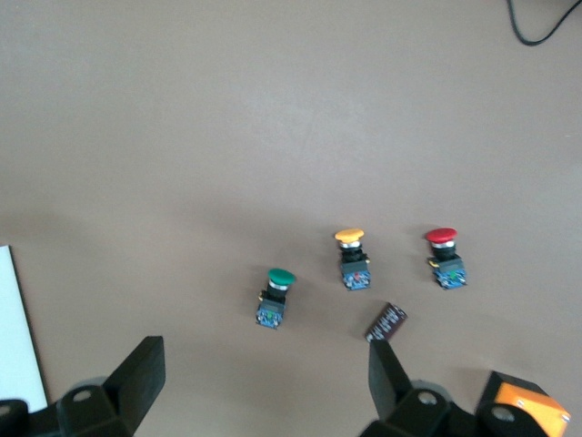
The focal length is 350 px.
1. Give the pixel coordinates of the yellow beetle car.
not in view
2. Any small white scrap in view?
no
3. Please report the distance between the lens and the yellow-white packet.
not visible
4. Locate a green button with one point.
(275,296)
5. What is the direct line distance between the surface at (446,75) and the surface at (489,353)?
39.7 cm
